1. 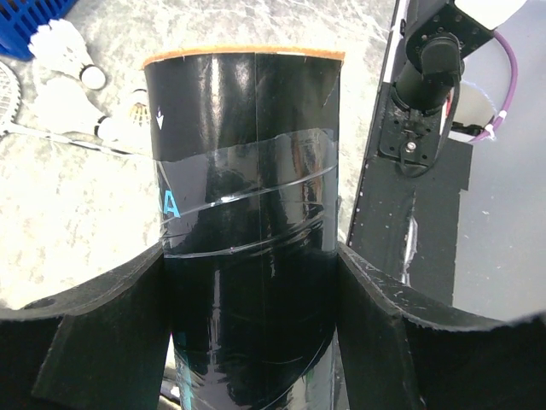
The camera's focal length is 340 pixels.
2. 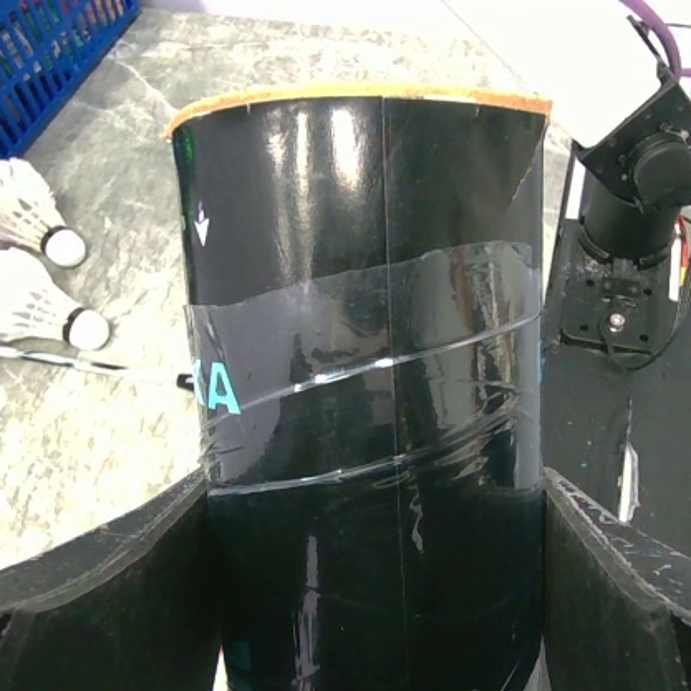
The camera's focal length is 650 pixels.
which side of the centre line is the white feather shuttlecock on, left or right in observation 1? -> left
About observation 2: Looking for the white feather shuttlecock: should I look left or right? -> left
